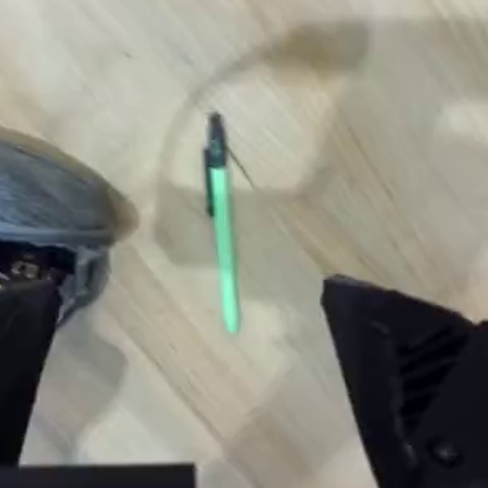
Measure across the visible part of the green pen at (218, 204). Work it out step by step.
Real size ≈ 14.1 cm
Endpoints: (212, 113), (228, 329)
Size in pixels = √((228 − 212)² + (329 − 113)²) = 217 px
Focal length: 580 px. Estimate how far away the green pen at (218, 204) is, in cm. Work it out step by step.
Distance from the camera = focal length × real size ÷ size in pixels = 580 × 14.1 ÷ 217 = 37.7 cm
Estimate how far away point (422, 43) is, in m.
0.323
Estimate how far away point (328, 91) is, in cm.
33.9
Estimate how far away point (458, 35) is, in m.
0.319
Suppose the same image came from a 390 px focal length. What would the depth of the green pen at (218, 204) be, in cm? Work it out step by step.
Distance from the camera = focal length × real size ÷ size in pixels = 390 × 14.1 ÷ 217 = 25.3 cm
